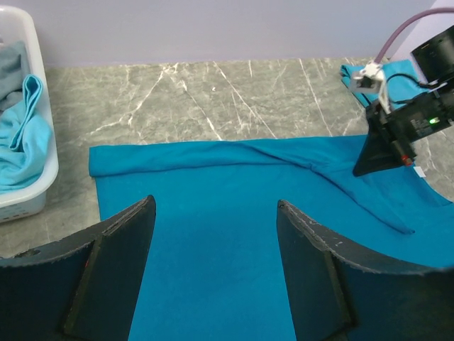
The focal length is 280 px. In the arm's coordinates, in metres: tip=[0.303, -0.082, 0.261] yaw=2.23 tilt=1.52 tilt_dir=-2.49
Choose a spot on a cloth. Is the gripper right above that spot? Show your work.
Cloth: pixel (25, 133)
Spot straight below the gripper: (178, 301)
Error right in the image ≈ -0.184 m
Error up in the image ≈ 0.126 m
Image right, in the arm's axes = (cos(yaw), sin(yaw)) = (cos(2.23), sin(2.23)) = (-0.612, 0.790)
Image up, in the arm's axes = (-sin(yaw), cos(yaw)) = (-0.790, -0.612)
Move = error right × image right + error up × image up = -0.184 × (-0.612, 0.790) + 0.126 × (-0.790, -0.612) = (0.013, -0.222) m
New position = tip + move = (0.303, -0.082) + (0.013, -0.222) = (0.316, -0.304) m
Distance to move = √(0.013² + (-0.222)²) = 0.222 m
Lined up (within 0.02 m)? 0.222 ≥ 0.02, so no
